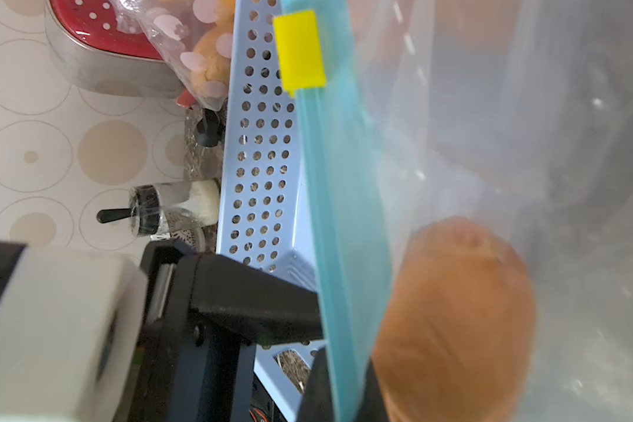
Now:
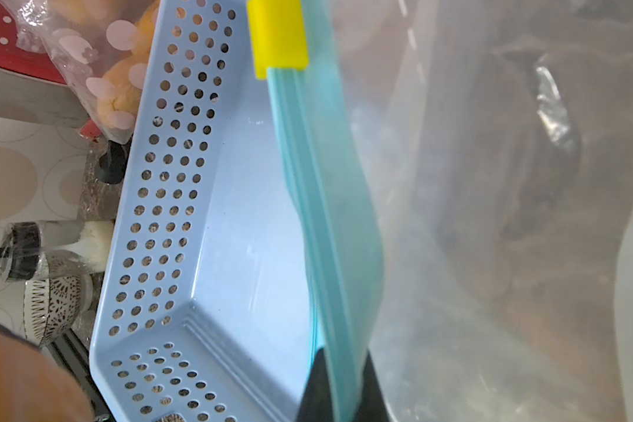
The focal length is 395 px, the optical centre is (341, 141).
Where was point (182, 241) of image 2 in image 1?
[279, 198]
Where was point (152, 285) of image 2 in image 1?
[258, 238]
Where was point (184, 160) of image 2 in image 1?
[274, 123]
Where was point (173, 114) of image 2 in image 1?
[261, 80]
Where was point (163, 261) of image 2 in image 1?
[265, 216]
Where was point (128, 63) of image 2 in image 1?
[214, 34]
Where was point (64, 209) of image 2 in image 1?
[172, 171]
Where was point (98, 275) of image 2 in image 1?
[208, 228]
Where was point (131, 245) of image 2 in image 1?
[237, 204]
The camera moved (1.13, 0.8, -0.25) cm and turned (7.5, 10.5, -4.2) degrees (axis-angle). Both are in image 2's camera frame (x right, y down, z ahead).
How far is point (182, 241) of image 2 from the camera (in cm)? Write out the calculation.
Match in image 1: (279, 198)
Lens distortion: small, but non-square pixels can throw off triangulation
Estimated depth: about 37.6 cm
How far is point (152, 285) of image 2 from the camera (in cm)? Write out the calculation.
Match in image 1: (258, 238)
Lens distortion: small, but non-square pixels can throw off triangulation
Estimated depth: about 35.9 cm
